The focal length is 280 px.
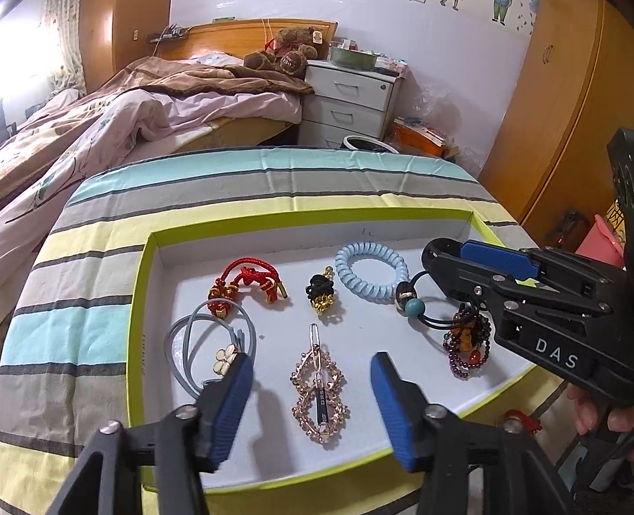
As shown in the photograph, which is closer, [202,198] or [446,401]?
[446,401]

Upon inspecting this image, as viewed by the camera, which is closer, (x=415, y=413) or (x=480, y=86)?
(x=415, y=413)

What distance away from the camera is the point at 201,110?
713 millimetres

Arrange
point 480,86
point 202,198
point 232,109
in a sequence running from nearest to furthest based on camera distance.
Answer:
point 202,198 < point 232,109 < point 480,86

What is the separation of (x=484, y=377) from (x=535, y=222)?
908 millimetres

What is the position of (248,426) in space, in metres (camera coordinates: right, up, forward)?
(-0.033, -0.081, 0.111)

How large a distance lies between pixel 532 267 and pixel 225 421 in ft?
0.602

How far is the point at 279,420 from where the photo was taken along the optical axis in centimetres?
11.6

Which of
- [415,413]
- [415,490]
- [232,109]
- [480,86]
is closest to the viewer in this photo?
[415,413]

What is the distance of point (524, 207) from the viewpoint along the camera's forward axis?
2.461 ft

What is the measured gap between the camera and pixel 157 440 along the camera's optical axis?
0.054 meters

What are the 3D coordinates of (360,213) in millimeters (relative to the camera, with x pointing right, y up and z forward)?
(32, 33, 202)

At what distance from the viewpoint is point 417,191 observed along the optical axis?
0.311 metres

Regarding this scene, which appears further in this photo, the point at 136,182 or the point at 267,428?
the point at 136,182

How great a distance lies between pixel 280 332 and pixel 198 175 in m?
0.205

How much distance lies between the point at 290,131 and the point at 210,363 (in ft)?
4.111

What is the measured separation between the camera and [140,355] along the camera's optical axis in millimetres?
106

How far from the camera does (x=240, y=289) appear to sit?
0.553 feet

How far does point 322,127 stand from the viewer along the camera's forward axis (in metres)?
1.188

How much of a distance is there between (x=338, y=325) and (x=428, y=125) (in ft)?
5.205

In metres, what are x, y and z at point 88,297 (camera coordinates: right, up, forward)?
(-0.162, -0.023, 0.142)

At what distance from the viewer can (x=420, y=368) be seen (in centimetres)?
14.7

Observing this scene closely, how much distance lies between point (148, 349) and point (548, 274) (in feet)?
0.787
